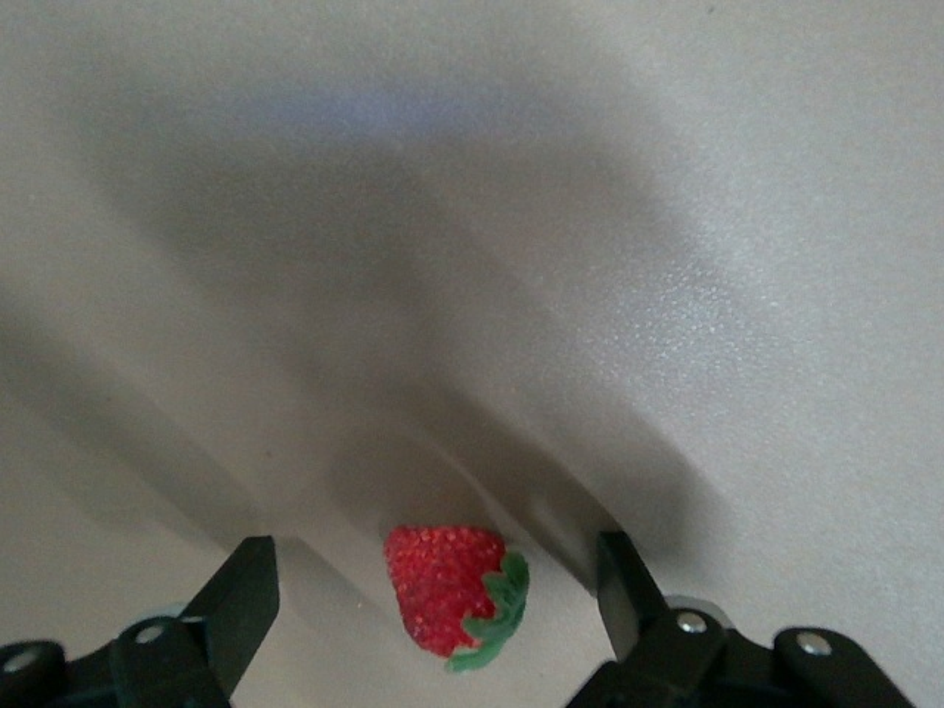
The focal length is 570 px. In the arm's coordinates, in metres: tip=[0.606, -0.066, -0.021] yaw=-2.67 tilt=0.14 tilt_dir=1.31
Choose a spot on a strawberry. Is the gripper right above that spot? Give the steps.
Strawberry: pixel (460, 586)
Spot straight below the gripper: (438, 564)
Gap right in the picture ~ 0.011 m
Gap up in the picture ~ 0.016 m, ignoring height (the point only appears below the landing spot because of the viewpoint)
Picture right, in the arm's axes = (cos(yaw), sin(yaw)) = (cos(-2.67), sin(-2.67)) = (-0.891, -0.454)
Picture up, in the arm's axes = (-sin(yaw), cos(yaw)) = (0.454, -0.891)
Move = gap right * picture right + gap up * picture up = 0.011 * (-0.891, -0.454) + 0.016 * (0.454, -0.891) = (-0.003, -0.019) m
Goal = tip + move = (0.606, -0.066) + (-0.003, -0.019) = (0.603, -0.085) m
Length of the move = sqrt((-0.003)**2 + (-0.019)**2) = 0.019 m
Lined up (within 0.02 m)? 0.019 < 0.02, so yes
